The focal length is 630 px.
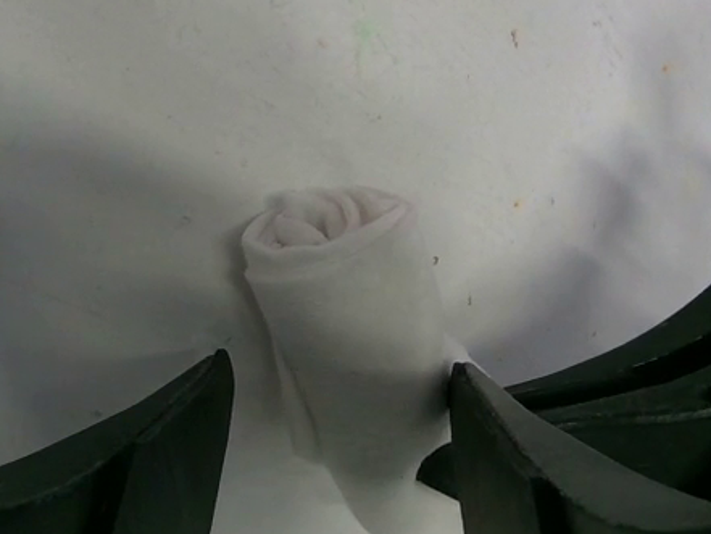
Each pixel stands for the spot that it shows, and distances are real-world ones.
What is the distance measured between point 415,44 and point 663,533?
15.9 centimetres

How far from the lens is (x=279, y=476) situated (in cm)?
18.4

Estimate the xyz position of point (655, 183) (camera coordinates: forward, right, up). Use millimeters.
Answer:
(293, 140, 39)

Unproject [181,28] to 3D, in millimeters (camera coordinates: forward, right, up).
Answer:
(137, -37, 51)

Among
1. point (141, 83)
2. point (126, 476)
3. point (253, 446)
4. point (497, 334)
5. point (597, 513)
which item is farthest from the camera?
point (497, 334)

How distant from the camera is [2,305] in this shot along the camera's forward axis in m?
0.126

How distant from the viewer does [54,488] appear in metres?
0.072

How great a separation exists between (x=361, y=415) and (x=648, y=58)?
20.7 cm

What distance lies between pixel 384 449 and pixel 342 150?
7.9cm

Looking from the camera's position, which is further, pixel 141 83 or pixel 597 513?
pixel 141 83

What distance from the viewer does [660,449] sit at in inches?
6.53

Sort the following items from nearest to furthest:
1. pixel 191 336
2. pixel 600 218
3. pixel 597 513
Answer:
1. pixel 597 513
2. pixel 191 336
3. pixel 600 218

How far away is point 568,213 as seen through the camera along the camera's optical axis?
0.251 m

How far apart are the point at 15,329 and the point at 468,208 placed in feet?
0.456

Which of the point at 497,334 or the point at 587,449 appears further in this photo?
the point at 497,334

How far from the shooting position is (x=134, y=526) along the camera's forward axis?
0.283 ft

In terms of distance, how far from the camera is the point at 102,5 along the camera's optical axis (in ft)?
0.412

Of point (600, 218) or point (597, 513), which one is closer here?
point (597, 513)

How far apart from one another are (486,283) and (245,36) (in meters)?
0.123

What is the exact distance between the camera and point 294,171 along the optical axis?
0.536 feet

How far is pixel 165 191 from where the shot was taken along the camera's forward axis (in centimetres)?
14.2

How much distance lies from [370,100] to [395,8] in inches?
0.99

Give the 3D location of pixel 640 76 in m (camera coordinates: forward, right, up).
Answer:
(0.262, 0.118, 0.079)
